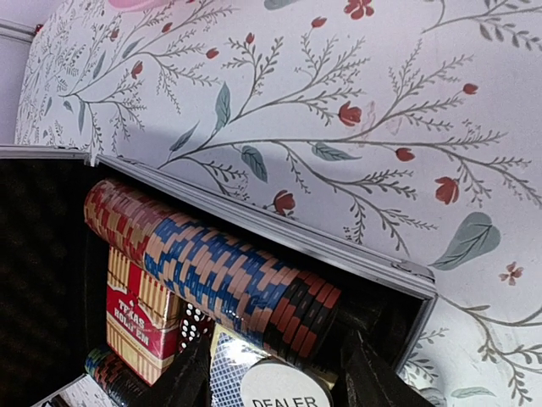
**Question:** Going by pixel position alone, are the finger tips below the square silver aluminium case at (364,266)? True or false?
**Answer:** true

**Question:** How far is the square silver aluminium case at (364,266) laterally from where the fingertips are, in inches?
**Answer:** 1.2 right

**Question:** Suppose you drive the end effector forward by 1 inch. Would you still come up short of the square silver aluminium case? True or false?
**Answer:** false

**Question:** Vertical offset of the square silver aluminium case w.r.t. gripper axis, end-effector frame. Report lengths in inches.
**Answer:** 1.0 up

